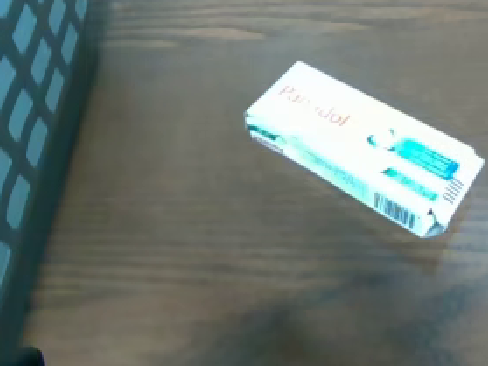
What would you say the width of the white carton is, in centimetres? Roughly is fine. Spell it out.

five centimetres

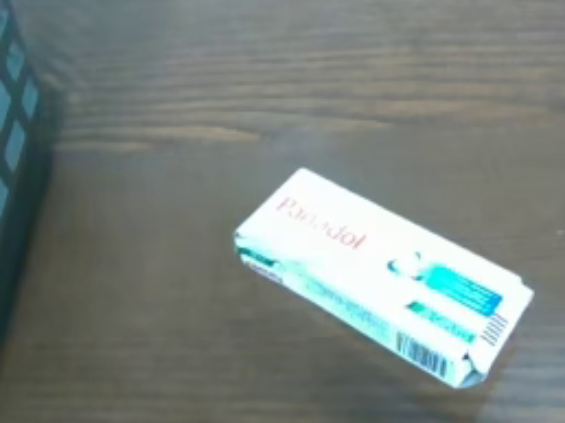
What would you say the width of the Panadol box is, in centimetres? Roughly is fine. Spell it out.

five centimetres

